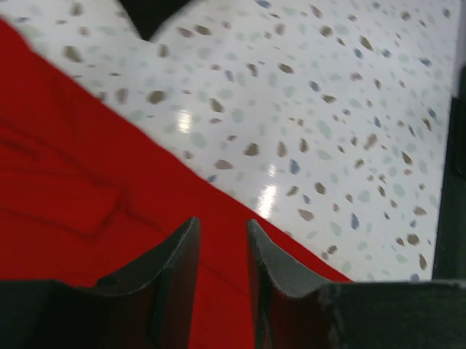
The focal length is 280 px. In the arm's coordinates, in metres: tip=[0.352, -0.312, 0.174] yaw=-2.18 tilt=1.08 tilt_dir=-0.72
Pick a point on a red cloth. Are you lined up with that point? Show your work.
Red cloth: at (92, 194)
Spot straight below the gripper: (197, 233)
Gap right in the image ≈ -0.107 m
Gap up in the image ≈ 0.039 m
Image right, in the arm's axes = (cos(yaw), sin(yaw)) = (cos(-2.18), sin(-2.18)) = (-0.572, -0.820)
Image up, in the arm's axes = (-sin(yaw), cos(yaw)) = (0.820, -0.572)
Move = gap right × image right + gap up × image up = -0.107 × (-0.572, -0.820) + 0.039 × (0.820, -0.572) = (0.093, 0.065) m
Goal = tip + move = (0.352, -0.312) + (0.093, 0.065) = (0.445, -0.247) m
Distance to move = √(0.093² + 0.065²) = 0.113 m
Lined up (within 0.02 m)? 0.113 ≥ 0.02, so no
